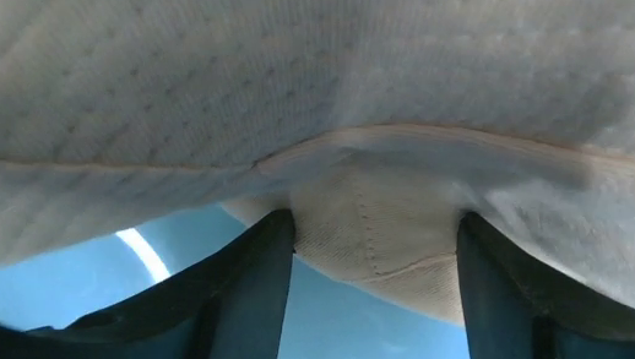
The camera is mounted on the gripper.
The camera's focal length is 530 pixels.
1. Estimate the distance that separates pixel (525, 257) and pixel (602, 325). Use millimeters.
It comes to 35 mm.
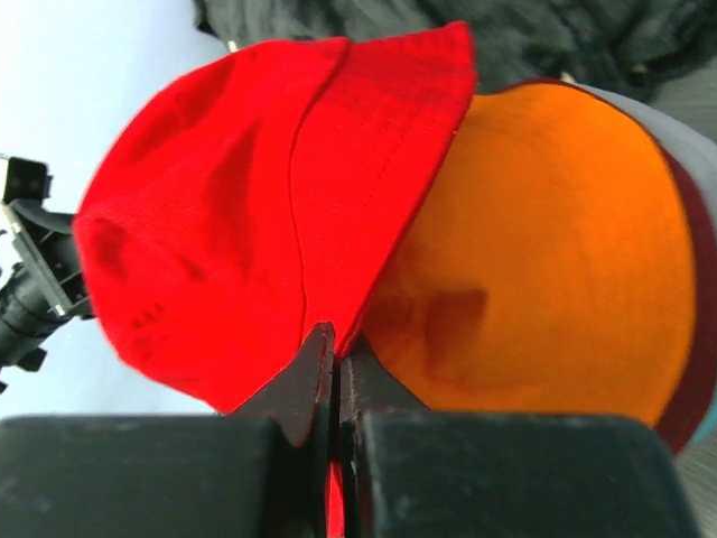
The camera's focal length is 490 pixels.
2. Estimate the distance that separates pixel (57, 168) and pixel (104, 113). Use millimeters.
It comes to 106 mm.
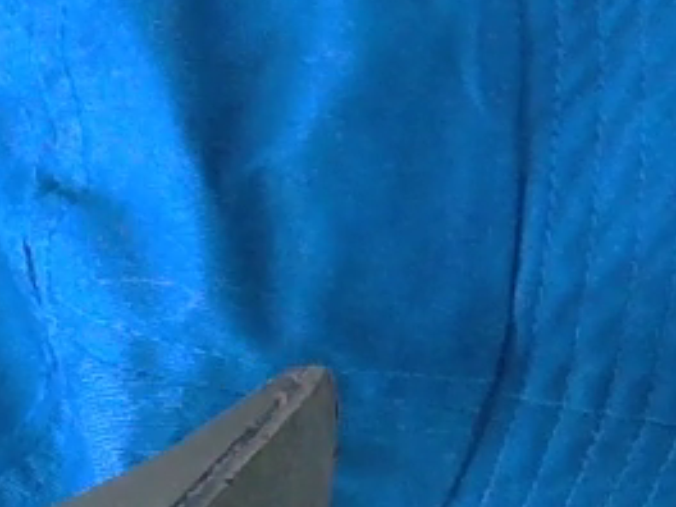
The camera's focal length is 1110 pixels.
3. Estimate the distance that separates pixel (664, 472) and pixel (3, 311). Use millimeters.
It comes to 114 mm.
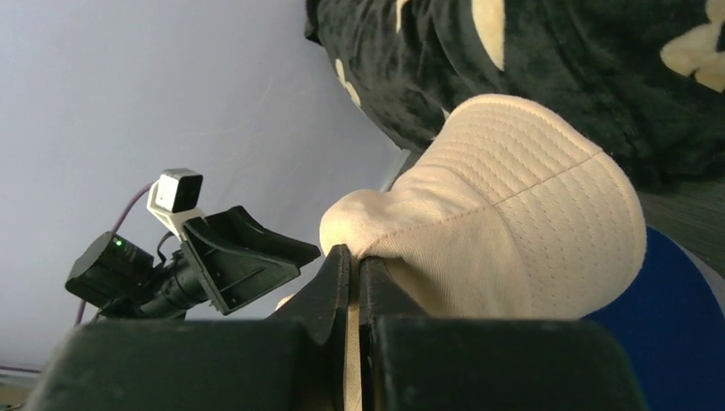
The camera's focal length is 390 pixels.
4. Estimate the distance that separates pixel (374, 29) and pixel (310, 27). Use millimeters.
It comes to 206 mm.
